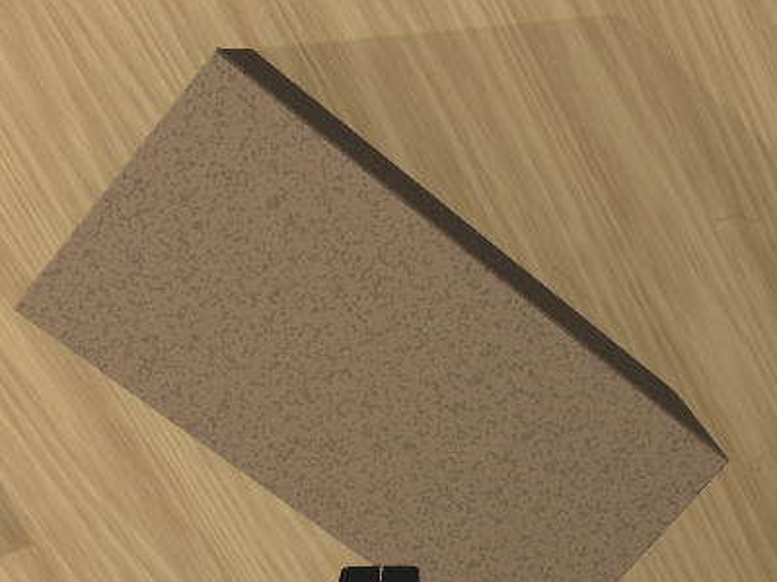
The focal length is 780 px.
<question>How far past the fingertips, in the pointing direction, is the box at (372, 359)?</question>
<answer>roughly 7.0cm</answer>
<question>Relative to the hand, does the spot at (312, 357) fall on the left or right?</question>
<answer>left</answer>
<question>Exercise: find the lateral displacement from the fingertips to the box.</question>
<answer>left by 0.7cm</answer>
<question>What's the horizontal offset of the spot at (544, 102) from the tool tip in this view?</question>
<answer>right by 4.4cm</answer>
